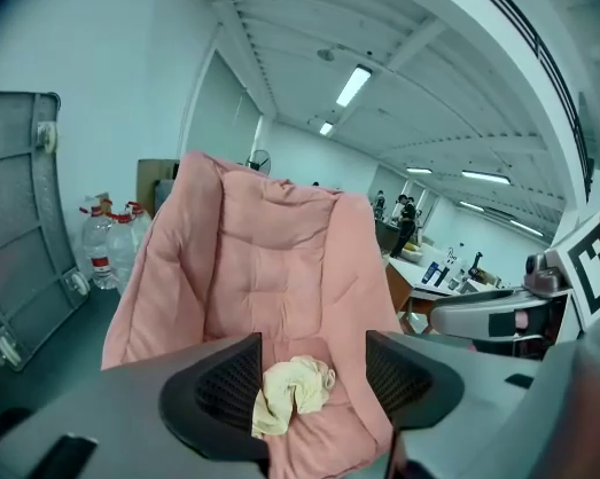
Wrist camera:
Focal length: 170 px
Checking: how far is the spot at pixel (239, 157) from my camera right now (meters)? Answer in a sentence.
Answer: From the viewpoint of this photo, the spot at pixel (239, 157) is 3.98 m away.
Which is farther from the spot the photo was taken from, the spot at pixel (231, 124) or the spot at pixel (286, 110)? Answer in a sentence.
Answer: Of the spot at pixel (231, 124) and the spot at pixel (286, 110), the one farther from the camera is the spot at pixel (286, 110).
Calculate the distance from the spot at pixel (242, 376) to the spot at pixel (231, 124). Answer in meters. Answer in a sentence.
Answer: Taking depth into account, the spot at pixel (242, 376) and the spot at pixel (231, 124) are 3.94 m apart.
The spot at pixel (239, 157) and the spot at pixel (406, 144): distance (meters)? Answer in a sentence.
Answer: A straight line from the spot at pixel (239, 157) to the spot at pixel (406, 144) would be 4.27 m long.
How far back from the lens is the spot at pixel (406, 144) (meters)? Answer in a sentence.
Answer: The photo places the spot at pixel (406, 144) at a depth of 3.80 m.
Compared with the spot at pixel (165, 232), is the spot at pixel (242, 376) closer to the camera?
Answer: yes
Estimate the distance between the camera and the spot at pixel (357, 110). Answer in meters. Answer in a sentence.
Answer: The spot at pixel (357, 110) appears at a camera distance of 3.19 m.
Judging from the image, how far is the spot at pixel (165, 232) from the spot at pixel (286, 110) (meters)? Answer in a sentence.
Answer: The actual distance between the spot at pixel (165, 232) and the spot at pixel (286, 110) is close to 5.67 m.
